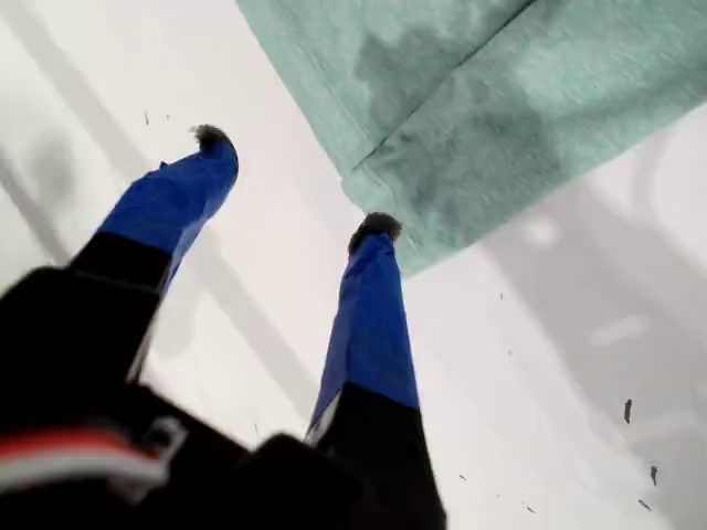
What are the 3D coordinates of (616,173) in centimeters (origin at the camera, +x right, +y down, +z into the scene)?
(9.0, -3.1, 18.4)

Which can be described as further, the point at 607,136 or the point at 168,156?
the point at 168,156

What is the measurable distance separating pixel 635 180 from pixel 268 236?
7.00 inches

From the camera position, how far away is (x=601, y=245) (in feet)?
0.643

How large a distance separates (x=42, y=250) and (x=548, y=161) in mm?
408

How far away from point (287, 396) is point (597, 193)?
0.223m

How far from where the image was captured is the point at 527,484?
0.259 m

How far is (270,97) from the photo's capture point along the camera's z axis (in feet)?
0.834

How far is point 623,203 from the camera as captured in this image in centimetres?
18.6

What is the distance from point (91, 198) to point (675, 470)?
0.368 metres

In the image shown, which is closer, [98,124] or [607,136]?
[607,136]

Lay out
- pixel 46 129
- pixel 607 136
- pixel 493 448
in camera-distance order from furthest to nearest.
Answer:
pixel 46 129 → pixel 493 448 → pixel 607 136

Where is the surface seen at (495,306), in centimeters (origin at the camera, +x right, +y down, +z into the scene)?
(6.2, 1.8, 23.1)

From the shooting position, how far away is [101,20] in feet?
0.977

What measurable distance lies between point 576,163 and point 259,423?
0.269 meters

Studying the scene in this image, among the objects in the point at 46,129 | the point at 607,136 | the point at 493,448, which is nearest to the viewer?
the point at 607,136

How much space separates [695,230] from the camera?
177 mm

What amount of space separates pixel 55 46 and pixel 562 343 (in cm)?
32.9

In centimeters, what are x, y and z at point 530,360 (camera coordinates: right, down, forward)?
(7.7, 4.1, 23.2)

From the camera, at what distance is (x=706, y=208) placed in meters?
0.173

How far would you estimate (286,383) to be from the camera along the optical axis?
0.335 metres

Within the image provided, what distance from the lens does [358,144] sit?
0.775 feet
